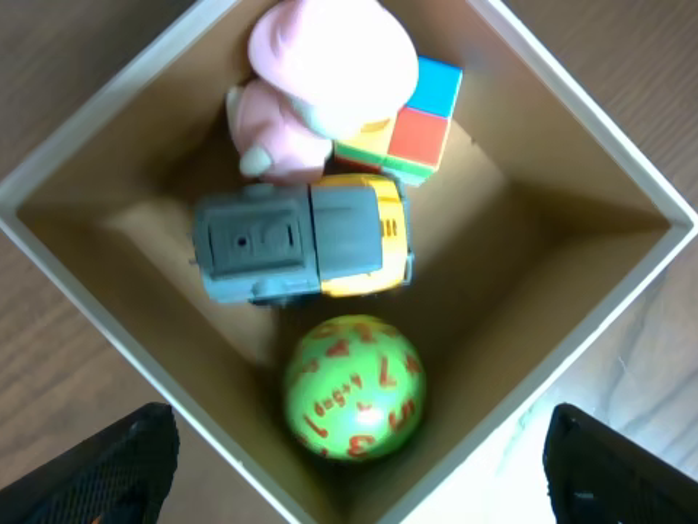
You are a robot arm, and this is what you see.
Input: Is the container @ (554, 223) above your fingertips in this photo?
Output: Yep.
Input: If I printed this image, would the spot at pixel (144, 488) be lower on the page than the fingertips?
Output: Yep.
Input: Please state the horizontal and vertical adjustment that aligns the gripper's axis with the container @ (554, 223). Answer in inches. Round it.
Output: Shift 5 inches right and 1 inch down.
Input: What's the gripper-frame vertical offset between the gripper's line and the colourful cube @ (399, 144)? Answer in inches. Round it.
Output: 1 inch up.
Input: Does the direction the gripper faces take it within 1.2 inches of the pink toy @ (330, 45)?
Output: Nope.
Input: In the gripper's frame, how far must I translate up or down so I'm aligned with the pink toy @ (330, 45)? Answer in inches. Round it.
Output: Move the gripper 3 inches up.
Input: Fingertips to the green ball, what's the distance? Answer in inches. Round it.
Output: About 4 inches.
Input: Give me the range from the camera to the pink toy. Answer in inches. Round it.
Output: About 7 inches.
